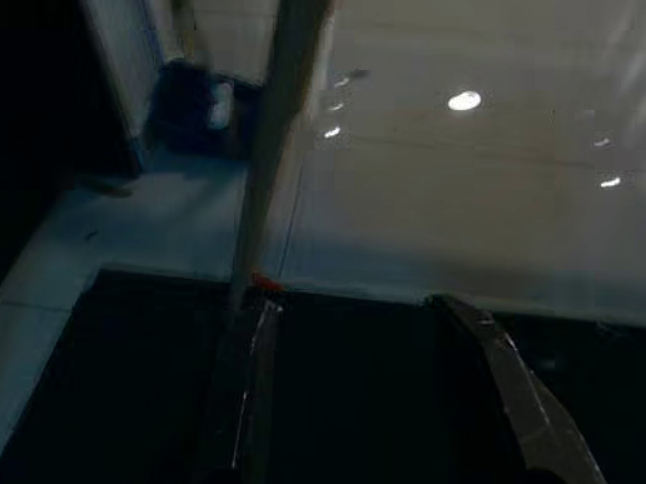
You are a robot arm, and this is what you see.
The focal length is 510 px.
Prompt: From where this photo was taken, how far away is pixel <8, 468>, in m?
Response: 0.731 m

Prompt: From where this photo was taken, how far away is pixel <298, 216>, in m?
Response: 1.054 m

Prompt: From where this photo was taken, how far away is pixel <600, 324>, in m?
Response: 0.914 m

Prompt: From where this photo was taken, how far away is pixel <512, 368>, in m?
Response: 0.081 m

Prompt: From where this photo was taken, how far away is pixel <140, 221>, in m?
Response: 1.025 m

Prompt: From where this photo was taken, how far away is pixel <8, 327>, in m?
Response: 0.871 m

